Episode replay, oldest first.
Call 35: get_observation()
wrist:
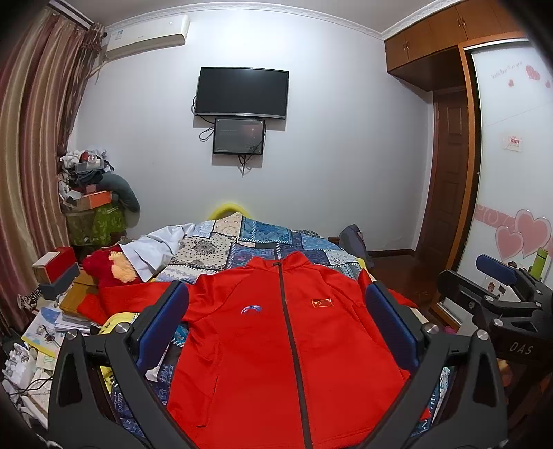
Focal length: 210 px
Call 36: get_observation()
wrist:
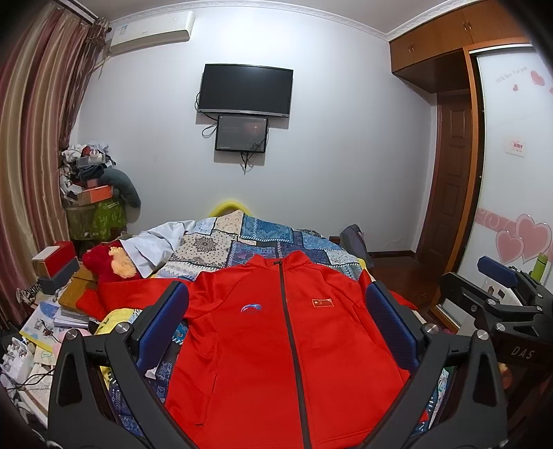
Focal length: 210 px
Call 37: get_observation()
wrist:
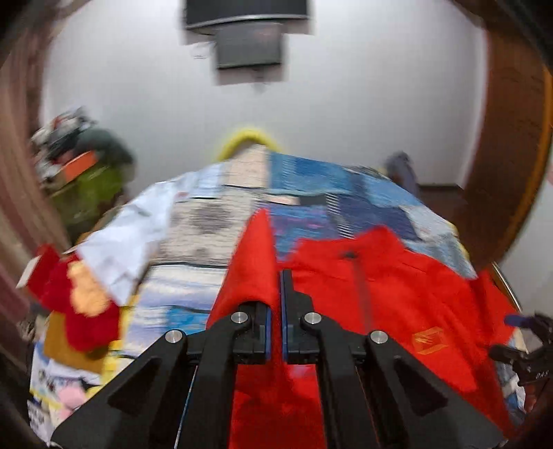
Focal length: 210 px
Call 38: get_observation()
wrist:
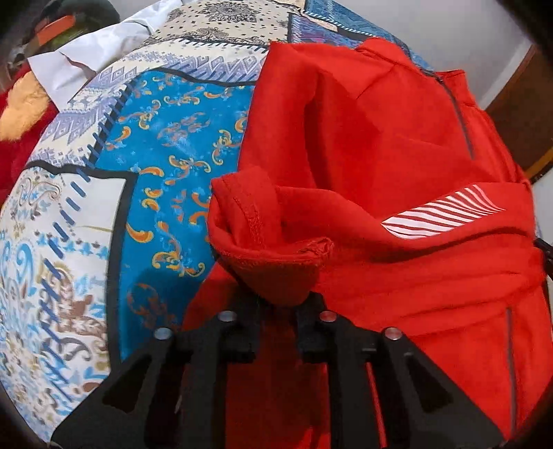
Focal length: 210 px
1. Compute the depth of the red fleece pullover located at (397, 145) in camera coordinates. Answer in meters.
0.16
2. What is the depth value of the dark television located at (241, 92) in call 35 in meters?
1.47
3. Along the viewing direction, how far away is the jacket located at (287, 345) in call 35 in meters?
0.42
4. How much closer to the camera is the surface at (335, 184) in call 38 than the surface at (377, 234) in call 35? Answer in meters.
2.00
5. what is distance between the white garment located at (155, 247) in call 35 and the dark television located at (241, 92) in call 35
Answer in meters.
1.35
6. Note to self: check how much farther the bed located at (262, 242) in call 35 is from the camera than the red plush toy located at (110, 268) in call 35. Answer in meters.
0.45
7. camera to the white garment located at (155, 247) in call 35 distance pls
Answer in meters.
0.81
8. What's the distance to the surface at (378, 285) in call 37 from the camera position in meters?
0.32
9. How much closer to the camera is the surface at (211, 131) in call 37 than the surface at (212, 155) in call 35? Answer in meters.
0.40
